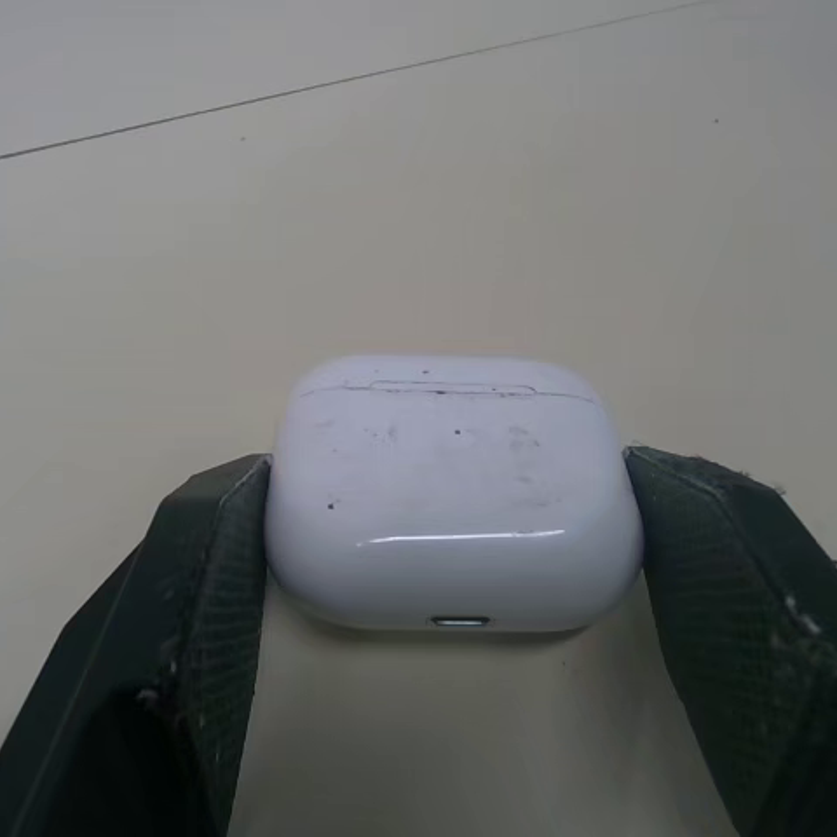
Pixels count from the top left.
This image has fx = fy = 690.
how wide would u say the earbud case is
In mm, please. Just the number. 48
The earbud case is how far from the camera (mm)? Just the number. 86
